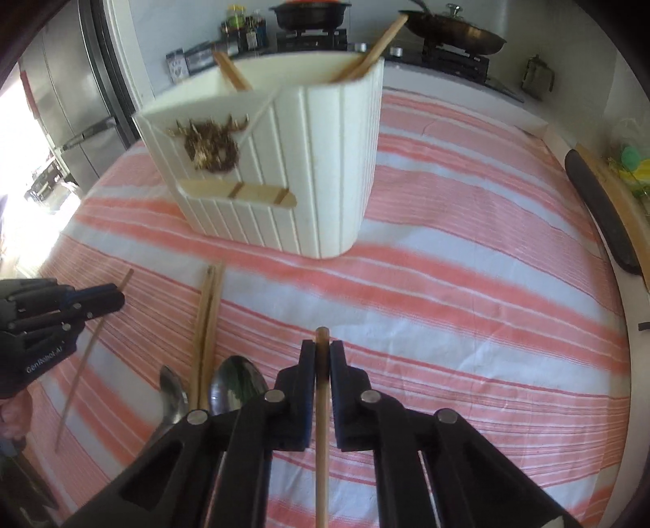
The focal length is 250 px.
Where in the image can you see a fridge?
[61,101]

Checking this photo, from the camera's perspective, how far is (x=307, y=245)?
6.72 inches

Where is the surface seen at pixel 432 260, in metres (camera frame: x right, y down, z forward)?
(0.085, -0.015, 0.176)

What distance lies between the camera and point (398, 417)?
61 mm

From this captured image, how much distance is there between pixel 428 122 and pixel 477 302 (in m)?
0.301

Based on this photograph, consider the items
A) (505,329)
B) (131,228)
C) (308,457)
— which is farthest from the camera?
(131,228)

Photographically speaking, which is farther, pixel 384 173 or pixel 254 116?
pixel 384 173

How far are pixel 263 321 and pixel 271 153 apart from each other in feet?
0.342

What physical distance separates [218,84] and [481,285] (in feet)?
0.928

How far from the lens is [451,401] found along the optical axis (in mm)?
128

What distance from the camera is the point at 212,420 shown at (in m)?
0.062

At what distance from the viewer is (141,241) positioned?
0.207m

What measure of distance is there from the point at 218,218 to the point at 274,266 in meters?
0.057

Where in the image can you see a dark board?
[601, 211]

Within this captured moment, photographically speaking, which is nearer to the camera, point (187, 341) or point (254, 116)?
point (254, 116)

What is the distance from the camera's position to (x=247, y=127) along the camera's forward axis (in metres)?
0.099

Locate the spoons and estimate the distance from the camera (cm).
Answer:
[238, 384], 12.1 cm

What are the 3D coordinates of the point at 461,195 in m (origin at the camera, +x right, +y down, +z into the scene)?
(0.141, -0.085, 0.210)

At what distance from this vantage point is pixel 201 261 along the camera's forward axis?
18.9 centimetres

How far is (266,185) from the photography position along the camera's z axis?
133 millimetres
